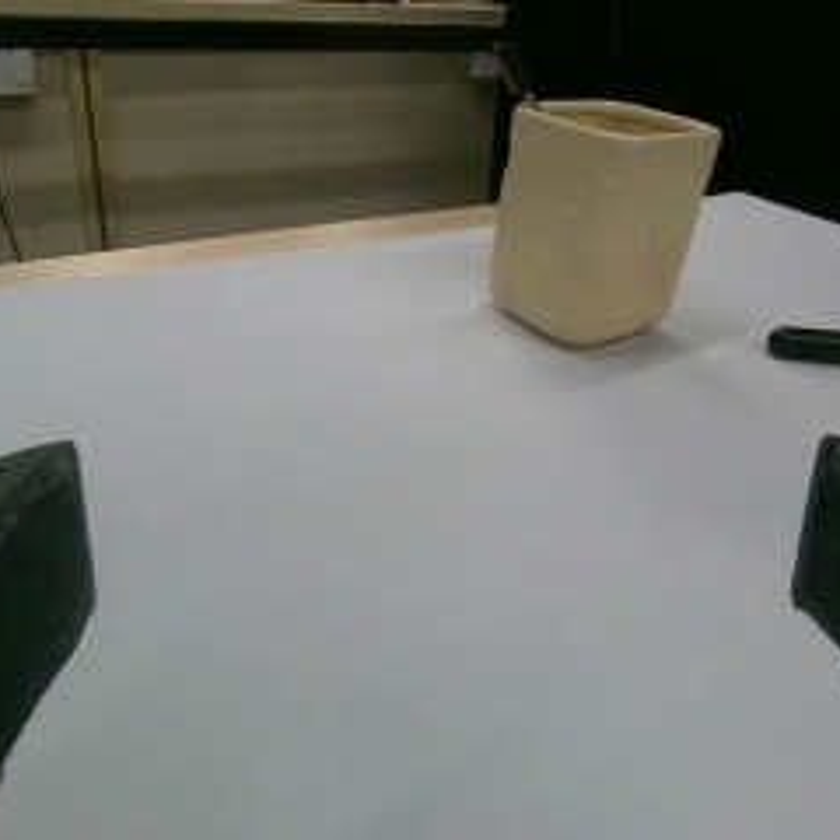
Is the cup small enough across to fit a 200 mm opening? Answer yes or no. Answer: Yes
